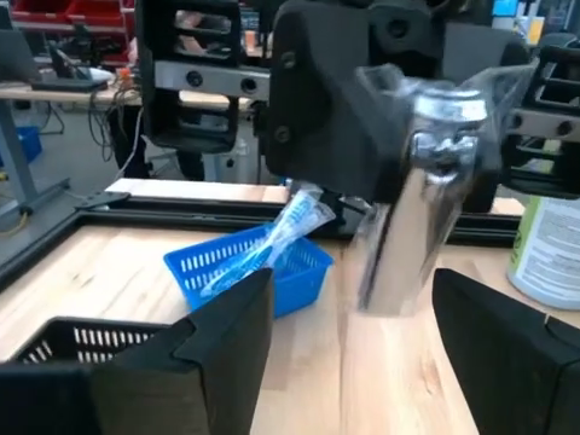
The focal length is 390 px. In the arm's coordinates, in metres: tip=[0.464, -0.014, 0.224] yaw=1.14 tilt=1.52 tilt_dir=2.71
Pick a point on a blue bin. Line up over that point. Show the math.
Blue bin: pixel (192, 261)
Going straight down, the gripper lands at: (357, 289)
Offset right in the picture ≈ -0.148 m
Offset up in the picture ≈ 0.294 m
Picture right, in the arm's axes = (cos(yaw), sin(yaw)) = (cos(1.14), sin(1.14)) = (0.418, 0.909)
Picture up, in the arm's axes = (-sin(yaw), cos(yaw)) = (-0.909, 0.418)
Move = offset right * picture right + offset up * picture up = -0.148 * (0.418, 0.909) + 0.294 * (-0.909, 0.418) = (-0.329, -0.012) m
New position = tip + move = (0.464, -0.014) + (-0.329, -0.012) = (0.135, -0.026) m
Length of the move = sqrt((-0.329)^2 + (-0.012)^2) = 0.329 m
Already lined up (within 0.02 m)? 0.329 >= 0.02, so no
